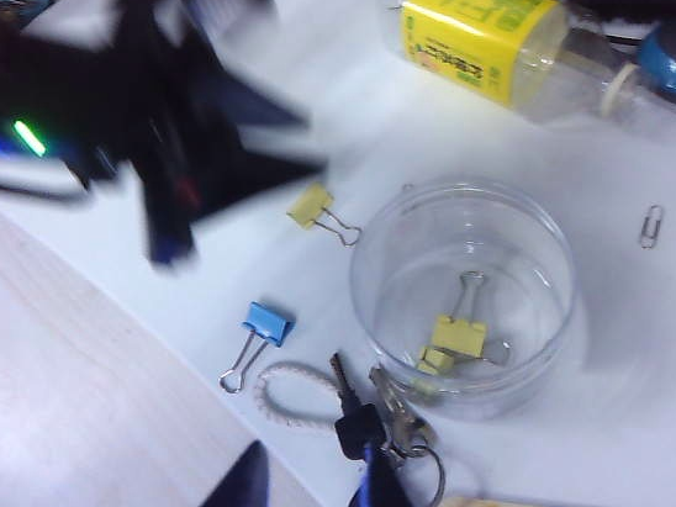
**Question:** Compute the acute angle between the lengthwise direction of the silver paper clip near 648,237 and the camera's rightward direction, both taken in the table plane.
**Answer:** roughly 62 degrees

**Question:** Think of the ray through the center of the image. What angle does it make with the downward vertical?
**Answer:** roughly 30 degrees

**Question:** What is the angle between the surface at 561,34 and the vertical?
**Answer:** roughly 57 degrees

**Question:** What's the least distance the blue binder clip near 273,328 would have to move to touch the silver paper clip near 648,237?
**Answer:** roughly 8 in

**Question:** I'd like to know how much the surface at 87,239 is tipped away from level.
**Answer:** roughly 0 degrees

